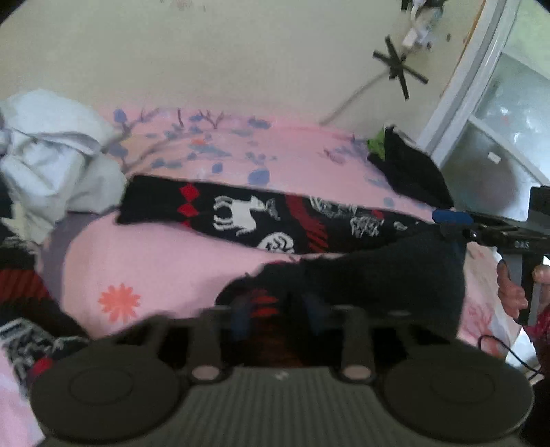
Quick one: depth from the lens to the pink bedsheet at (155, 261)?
17.9 centimetres
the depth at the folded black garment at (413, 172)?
48.6 centimetres
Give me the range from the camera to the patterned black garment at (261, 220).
23.7 centimetres
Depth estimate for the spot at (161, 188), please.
22.3 centimetres
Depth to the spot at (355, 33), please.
39.8 centimetres
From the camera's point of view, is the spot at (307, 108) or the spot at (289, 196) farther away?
The spot at (307, 108)
